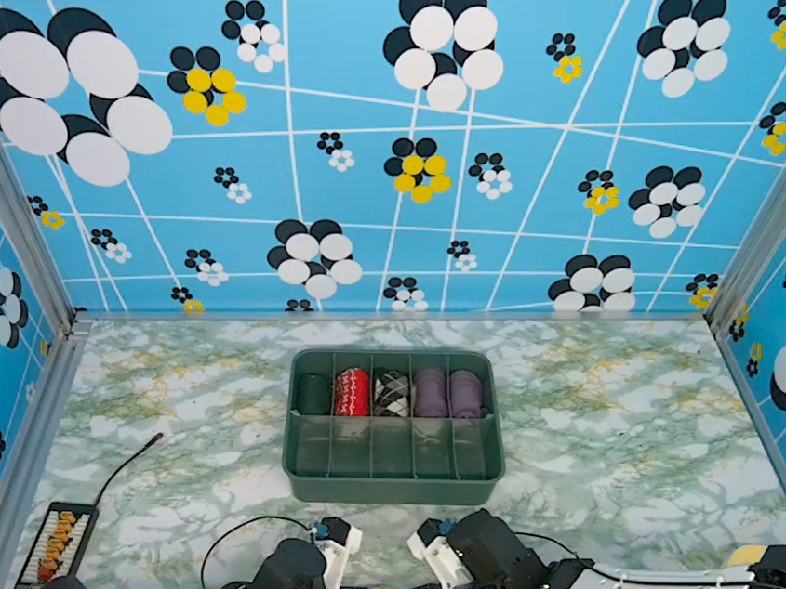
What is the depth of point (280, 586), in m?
0.682
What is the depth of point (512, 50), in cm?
91.4
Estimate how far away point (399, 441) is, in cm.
104.5
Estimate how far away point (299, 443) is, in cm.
104.6
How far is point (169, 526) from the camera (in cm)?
97.2
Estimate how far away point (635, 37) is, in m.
0.899
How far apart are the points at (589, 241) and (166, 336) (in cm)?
73.9
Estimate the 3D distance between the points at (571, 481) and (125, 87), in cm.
85.0
